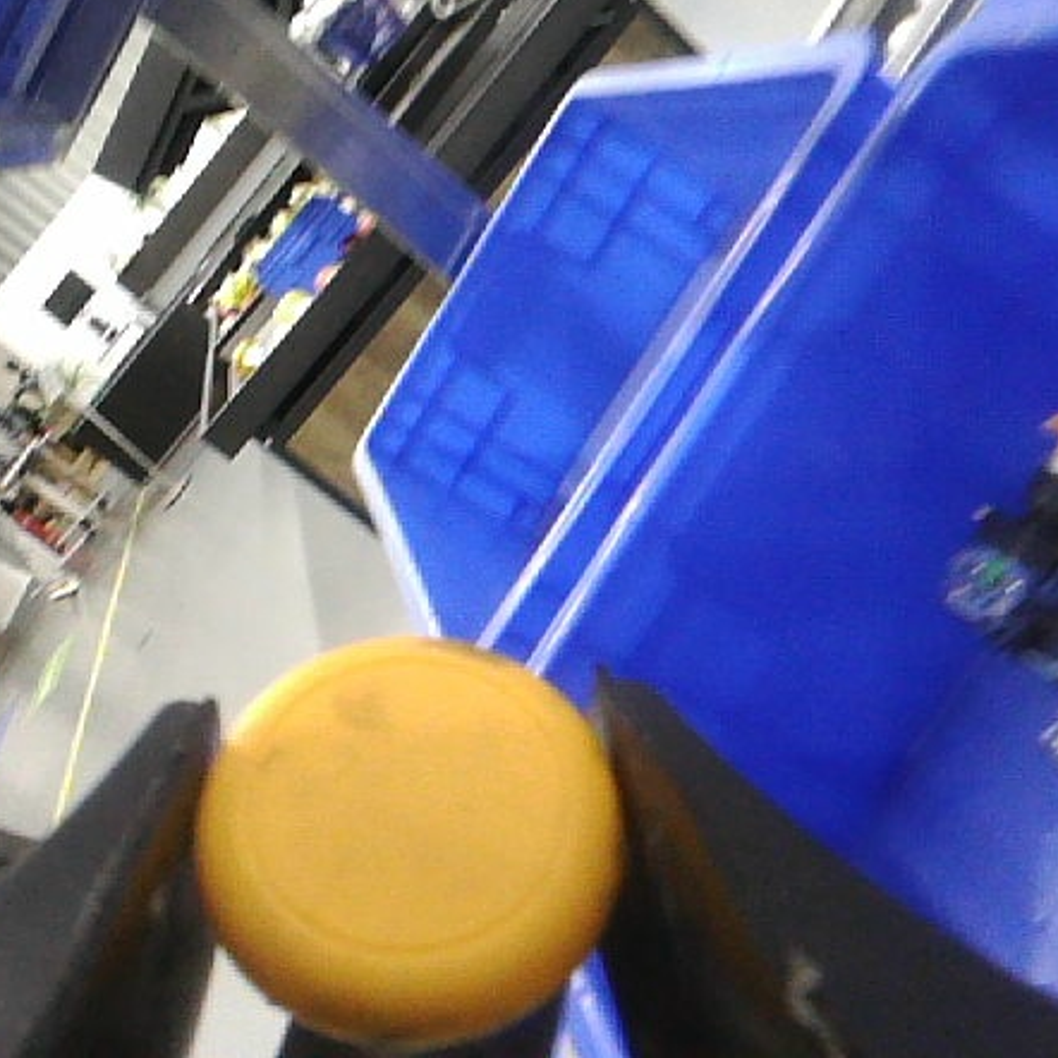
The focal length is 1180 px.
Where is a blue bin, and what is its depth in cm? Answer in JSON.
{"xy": [680, 173], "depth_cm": 88.1}
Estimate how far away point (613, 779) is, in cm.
10.3
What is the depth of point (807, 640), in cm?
46.7
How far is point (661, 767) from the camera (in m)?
0.094
